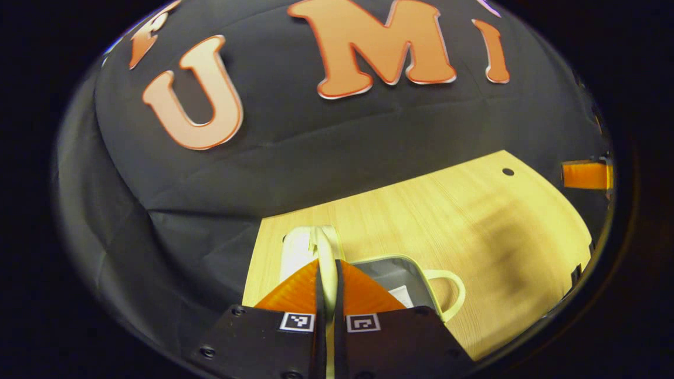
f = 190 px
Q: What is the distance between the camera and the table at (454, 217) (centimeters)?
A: 50.5cm
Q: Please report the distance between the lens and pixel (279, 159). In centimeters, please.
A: 50.7cm
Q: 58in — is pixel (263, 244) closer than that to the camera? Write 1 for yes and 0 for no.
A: 1
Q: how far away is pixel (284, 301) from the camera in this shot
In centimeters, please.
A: 8.0cm
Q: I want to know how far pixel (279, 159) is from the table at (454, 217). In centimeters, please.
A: 57.2cm
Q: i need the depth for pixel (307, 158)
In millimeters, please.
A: 518mm
